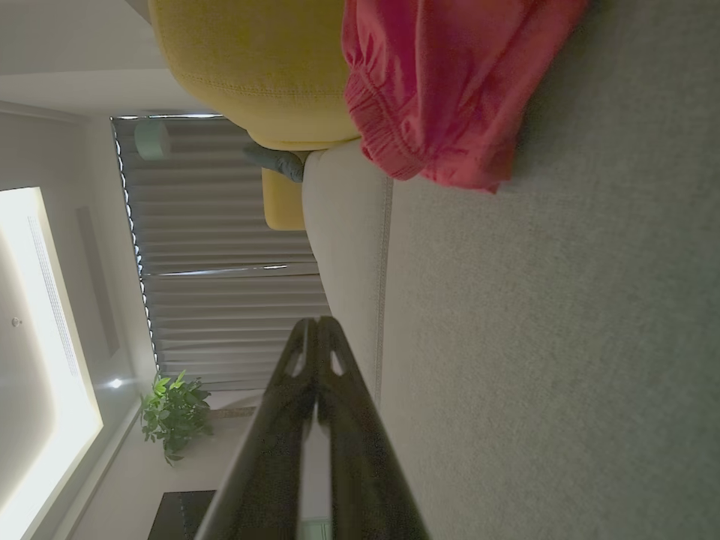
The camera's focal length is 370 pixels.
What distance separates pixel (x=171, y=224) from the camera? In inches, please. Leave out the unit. 144.0
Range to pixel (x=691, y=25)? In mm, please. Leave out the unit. 113
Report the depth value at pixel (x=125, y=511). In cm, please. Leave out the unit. 256.8
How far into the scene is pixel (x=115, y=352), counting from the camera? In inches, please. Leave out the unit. 145.9
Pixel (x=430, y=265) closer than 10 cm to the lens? No.
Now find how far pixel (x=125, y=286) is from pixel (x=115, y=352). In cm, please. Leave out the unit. 74.1
